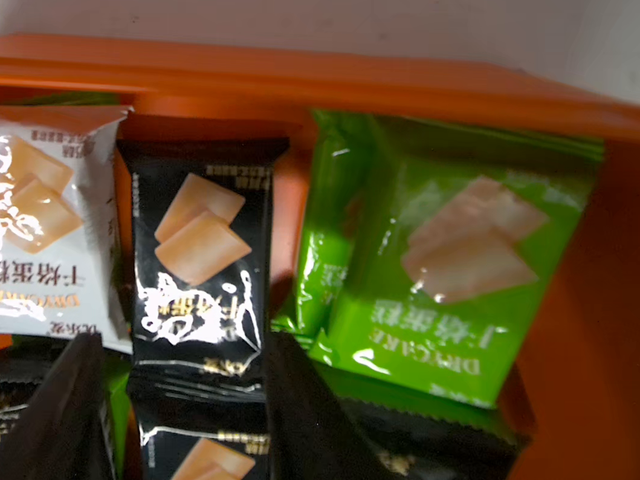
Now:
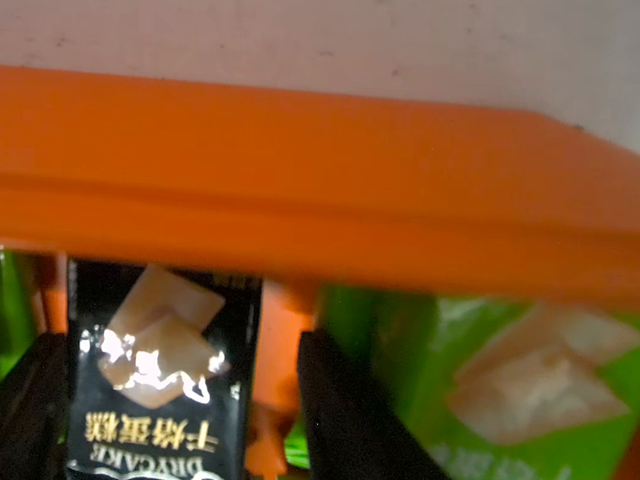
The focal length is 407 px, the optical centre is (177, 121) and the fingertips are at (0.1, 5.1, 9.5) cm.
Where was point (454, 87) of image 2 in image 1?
[426, 48]
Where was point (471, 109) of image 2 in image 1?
[437, 62]
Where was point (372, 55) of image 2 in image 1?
[362, 24]
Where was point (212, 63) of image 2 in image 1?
[243, 33]
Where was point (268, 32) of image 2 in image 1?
[282, 8]
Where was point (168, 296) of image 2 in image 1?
[204, 197]
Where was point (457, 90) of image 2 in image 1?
[429, 50]
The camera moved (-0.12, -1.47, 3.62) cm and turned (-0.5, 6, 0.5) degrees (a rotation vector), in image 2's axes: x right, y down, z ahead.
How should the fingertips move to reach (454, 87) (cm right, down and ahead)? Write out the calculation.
In image 1: (426, 48)
Lens distortion: small
With the camera's turn undone = (426, 48) rotated by (0.5, -6, -0.5) degrees = (370, 47)
Shift in x = 370 − 454 = -84 px
Pixels from centre = 370 − 177 = 193 px
Depth = (focal length × move right − pixels from centre × move ahead) / shift = (407 × (-0.12) − 193 × 3.62) / (-84) = (-48.84 − 698.66) / (-84) = -747.5 / (-84) = 8.9 cm
Right of the camera = (x − centre x) × depth / focal length = (454 − 177) × 8.9 / 407 = 6.1 cm
Down from the camera = (y − centre y) × depth / focal length = (87 − 121) × 8.9 / 407 = -0.7 cm
From the fingertips = (right, down, depth) − fingertips = (6.1, -0.7, 8.9) − (0.1, 5.1, 9.5) = (6.0, -5.8, -0.6) cm
Between the fingers? no
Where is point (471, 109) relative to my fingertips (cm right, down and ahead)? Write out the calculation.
In image 1: (437, 62)
Lens distortion: small
With the camera's turn undone = (437, 62) rotated by (0.5, -6, -0.5) degrees = (380, 60)
Shift in x = 380 − 471 = -91 px
Pixels from centre = 380 − 177 = 203 px
Depth = (focal length × move right − pixels from centre × move ahead) / shift = (407 × (-0.12) − 203 × 3.62) / (-91) = (-48.84 − 734.86) / (-91) = -783.7 / (-91) = 8.6 cm
Right of the camera = (x − centre x) × depth / focal length = (471 − 177) × 8.6 / 407 = 6.2 cm
Down from the camera = (y − centre y) × depth / focal length = (109 − 121) × 8.6 / 407 = -0.3 cm
From the fingertips = (right, down, depth) − fingertips = (6.2, -0.3, 8.6) − (0.1, 5.1, 9.5) = (6.1, -5.4, -0.9) cm
Between the fingers? no
